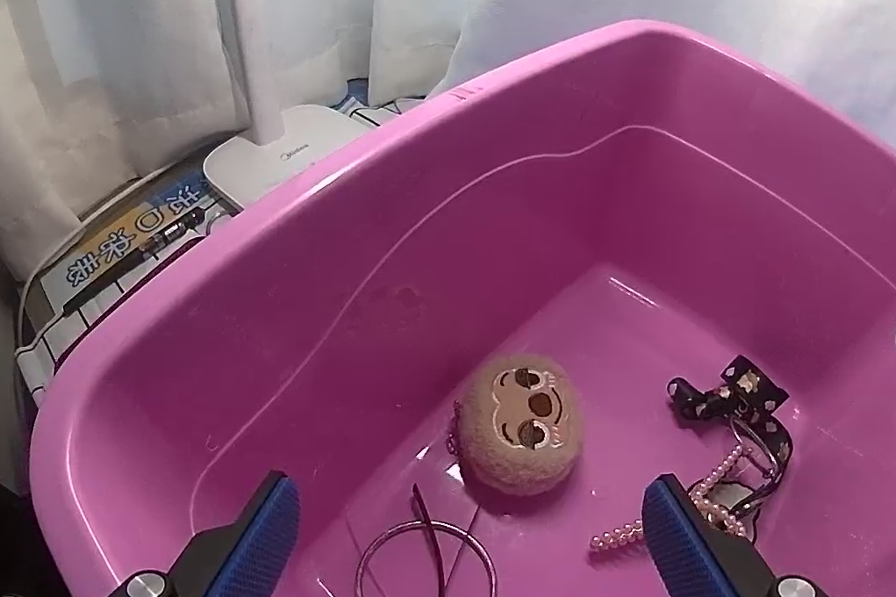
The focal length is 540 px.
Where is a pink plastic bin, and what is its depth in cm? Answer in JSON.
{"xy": [630, 204], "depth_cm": 33.0}
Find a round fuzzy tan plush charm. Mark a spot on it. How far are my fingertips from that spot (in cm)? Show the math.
Where the fingertips would meet: pixel (470, 477), depth ≈ 13.1 cm
Round fuzzy tan plush charm: pixel (518, 410), depth ≈ 27.5 cm
Forward = object depth - fingertip depth = 27.5 - 13.1 = 14.4 cm
Right of the fingertips ≈ 2.4 cm
Down from the fingertips ≈ 0.3 cm
Distance = sqrt(forward^2 + right^2 + down^2) = sqrt(14.4^2 + 2.4^2 + 0.3^2) = 14.6 cm
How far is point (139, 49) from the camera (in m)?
0.32
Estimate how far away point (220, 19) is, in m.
0.34
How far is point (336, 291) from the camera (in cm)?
18.6
